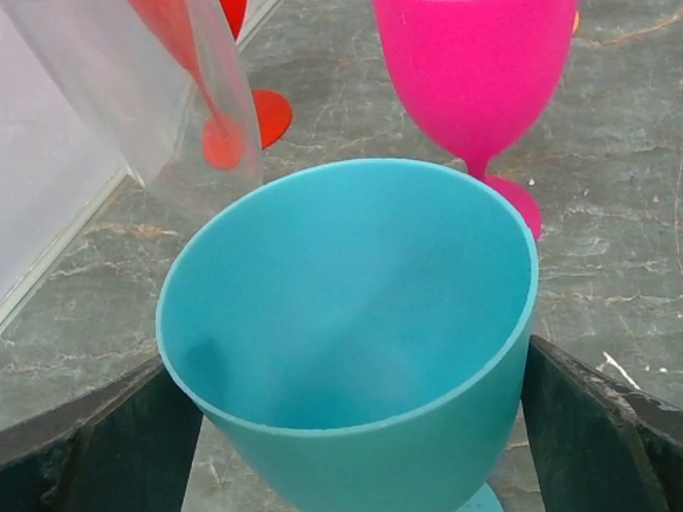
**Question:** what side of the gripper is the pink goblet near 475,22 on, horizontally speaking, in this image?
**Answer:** right

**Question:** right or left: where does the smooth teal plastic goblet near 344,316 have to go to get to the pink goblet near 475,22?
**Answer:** right

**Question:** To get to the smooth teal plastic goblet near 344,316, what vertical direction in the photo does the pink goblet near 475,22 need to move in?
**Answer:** down

